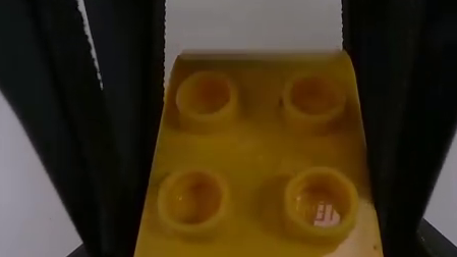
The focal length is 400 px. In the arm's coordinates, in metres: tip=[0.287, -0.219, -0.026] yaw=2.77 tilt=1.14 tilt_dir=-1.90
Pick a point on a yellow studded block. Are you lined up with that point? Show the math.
Yellow studded block: pixel (256, 191)
Going straight down, the gripper lands at: (257, 236)
Error right in the image ~ 0.003 m
Error up in the image ~ -0.006 m (measured parallel to the ground, though from here the point appears above the landing spot)
Image right, in the arm's axes = (cos(yaw), sin(yaw)) = (cos(2.77), sin(2.77)) = (-0.932, 0.363)
Image up, in the arm's axes = (-sin(yaw), cos(yaw)) = (-0.363, -0.932)
Move = error right * image right + error up * image up = 0.003 * (-0.932, 0.363) + (-0.006) * (-0.363, -0.932) = (-0.001, 0.007) m
Target = tip + move = (0.287, -0.219) + (-0.001, 0.007) = (0.286, -0.212) m
Length of the move = sqrt((-0.001)**2 + 0.007**2) = 0.007 m
Lined up (within 0.02 m)? 0.007 < 0.02, so yes
